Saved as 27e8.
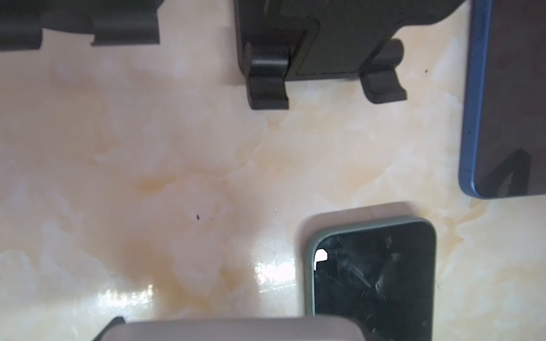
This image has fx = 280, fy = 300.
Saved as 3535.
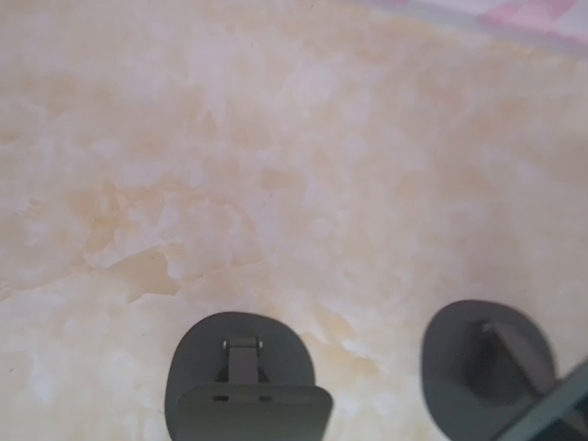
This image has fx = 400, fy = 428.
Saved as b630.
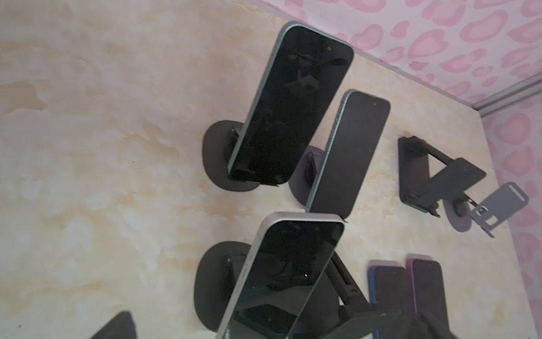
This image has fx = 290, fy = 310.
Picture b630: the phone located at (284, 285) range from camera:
23.1 cm
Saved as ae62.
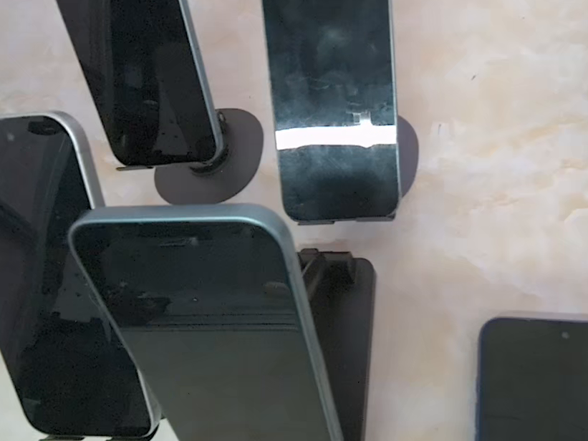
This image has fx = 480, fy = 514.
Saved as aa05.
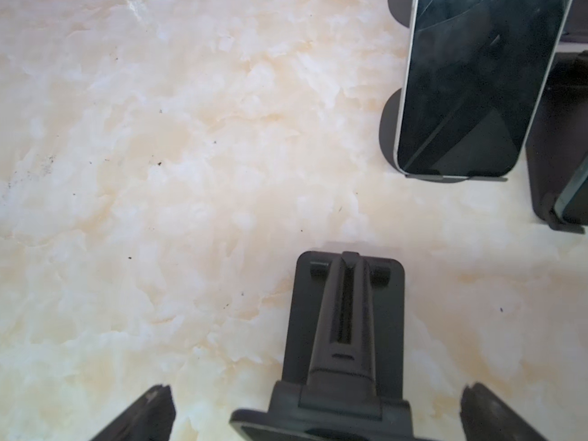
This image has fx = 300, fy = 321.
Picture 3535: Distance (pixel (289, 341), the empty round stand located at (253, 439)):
8.1 cm
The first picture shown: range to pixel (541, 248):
20.1 cm
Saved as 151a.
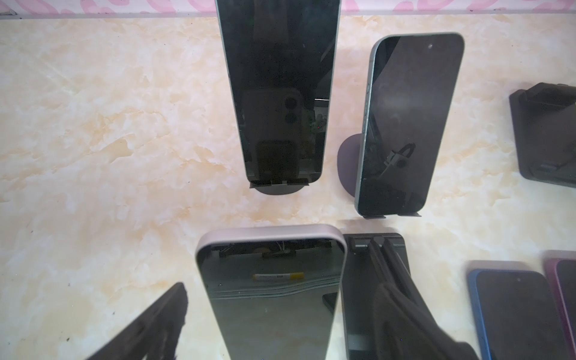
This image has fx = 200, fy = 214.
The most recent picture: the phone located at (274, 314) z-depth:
11.6 cm
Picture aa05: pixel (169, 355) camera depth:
20.0 cm
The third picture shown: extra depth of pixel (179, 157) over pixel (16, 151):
6.8 cm
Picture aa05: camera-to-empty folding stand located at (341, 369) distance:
11.3 cm
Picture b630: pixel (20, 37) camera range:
27.3 cm
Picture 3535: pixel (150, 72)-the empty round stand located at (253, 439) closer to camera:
the empty round stand located at (253, 439)
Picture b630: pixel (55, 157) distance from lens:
26.2 cm
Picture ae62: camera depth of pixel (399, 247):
28.8 cm
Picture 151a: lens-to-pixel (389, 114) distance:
16.8 cm
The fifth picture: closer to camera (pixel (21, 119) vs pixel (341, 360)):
pixel (341, 360)
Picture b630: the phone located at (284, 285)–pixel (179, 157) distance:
16.9 cm
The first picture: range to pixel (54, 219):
10.7 cm
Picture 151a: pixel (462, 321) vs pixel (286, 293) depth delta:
9.0 cm
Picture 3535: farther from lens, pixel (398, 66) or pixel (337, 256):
pixel (398, 66)
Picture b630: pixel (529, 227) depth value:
64.8 cm
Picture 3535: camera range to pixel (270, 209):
25.1 cm
